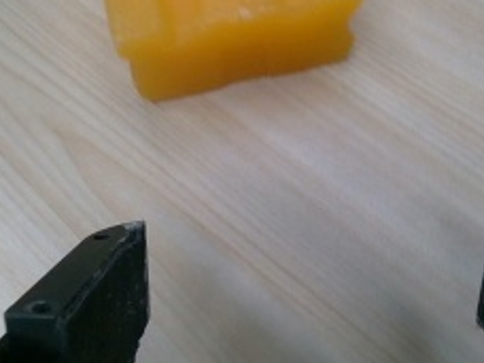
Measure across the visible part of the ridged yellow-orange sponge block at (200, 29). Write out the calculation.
Real size ≈ 6.6 cm
Edges: (111, 29), (347, 29)
Apparent size = 347 - 111 = 236 px
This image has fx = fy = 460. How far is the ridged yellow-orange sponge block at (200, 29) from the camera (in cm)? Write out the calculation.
Depth = focal length · real size / apparent size = 460 · 6.6 / 236 = 12.9 cm
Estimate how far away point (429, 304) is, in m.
0.13
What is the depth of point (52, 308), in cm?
6.3
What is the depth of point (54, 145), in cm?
14.5
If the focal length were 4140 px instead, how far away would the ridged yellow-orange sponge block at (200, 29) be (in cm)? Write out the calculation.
Depth = focal length · real size / apparent size = 4140 · 6.6 / 236 = 115.8 cm
